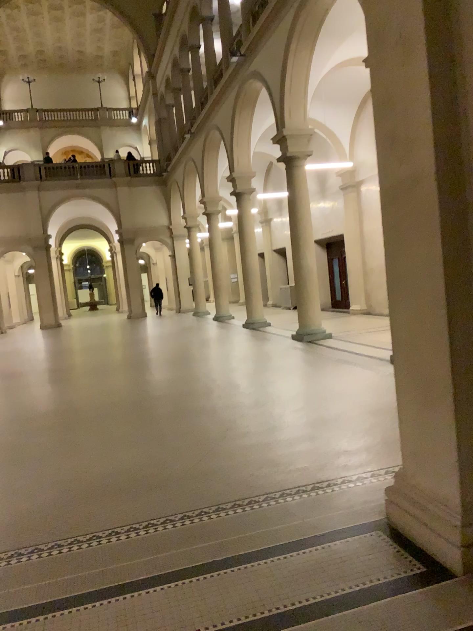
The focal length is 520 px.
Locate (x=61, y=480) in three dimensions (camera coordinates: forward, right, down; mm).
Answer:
(4496, -1492, 1476)

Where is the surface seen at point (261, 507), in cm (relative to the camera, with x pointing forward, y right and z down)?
(365, 18, 139)

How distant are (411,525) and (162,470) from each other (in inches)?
88.1

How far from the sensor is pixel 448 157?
266 centimetres

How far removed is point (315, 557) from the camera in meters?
2.95

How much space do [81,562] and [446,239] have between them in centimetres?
279

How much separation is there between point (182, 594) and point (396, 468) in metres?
1.72

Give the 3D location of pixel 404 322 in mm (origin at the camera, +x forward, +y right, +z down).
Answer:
(3049, 982, 83)

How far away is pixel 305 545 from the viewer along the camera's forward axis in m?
3.09

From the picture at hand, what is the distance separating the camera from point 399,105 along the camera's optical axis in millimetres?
2852

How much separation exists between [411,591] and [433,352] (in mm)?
1194

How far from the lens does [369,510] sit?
3424 mm

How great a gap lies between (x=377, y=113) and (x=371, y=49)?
0.41 m

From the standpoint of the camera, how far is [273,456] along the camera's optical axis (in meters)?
4.60

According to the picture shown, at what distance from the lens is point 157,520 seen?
3.64 metres

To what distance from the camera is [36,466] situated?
487cm

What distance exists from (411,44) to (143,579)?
320 centimetres

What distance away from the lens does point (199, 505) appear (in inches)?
149
